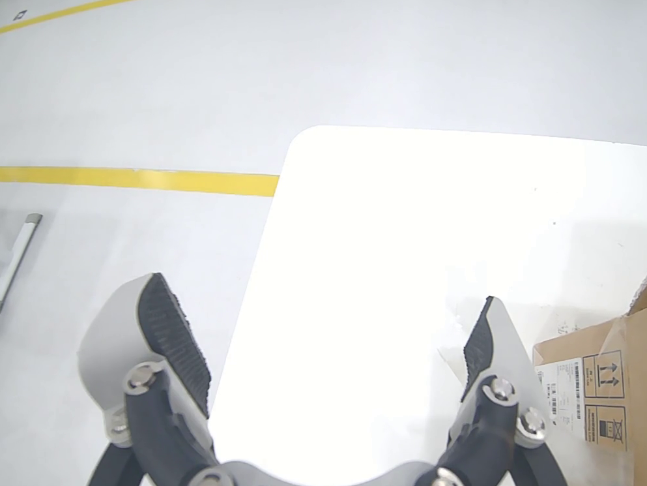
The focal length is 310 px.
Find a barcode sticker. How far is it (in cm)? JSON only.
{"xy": [559, 380], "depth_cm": 28.3}
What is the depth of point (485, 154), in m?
0.442
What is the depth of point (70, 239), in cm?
131.3
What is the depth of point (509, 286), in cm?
38.1
